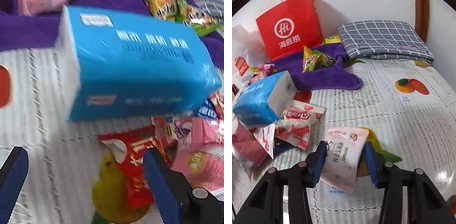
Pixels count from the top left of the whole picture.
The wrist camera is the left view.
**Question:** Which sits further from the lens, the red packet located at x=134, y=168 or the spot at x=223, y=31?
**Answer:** The spot at x=223, y=31

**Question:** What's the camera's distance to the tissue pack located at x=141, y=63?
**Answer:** 162 mm

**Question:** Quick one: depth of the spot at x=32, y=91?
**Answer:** 184 mm

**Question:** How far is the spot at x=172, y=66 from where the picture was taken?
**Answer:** 175 mm

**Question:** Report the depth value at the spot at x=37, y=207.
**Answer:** 139 mm

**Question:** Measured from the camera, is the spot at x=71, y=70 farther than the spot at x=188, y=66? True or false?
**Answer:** False

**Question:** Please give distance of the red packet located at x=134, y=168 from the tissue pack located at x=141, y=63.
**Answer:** 81 mm

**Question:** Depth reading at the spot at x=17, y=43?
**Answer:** 190 mm

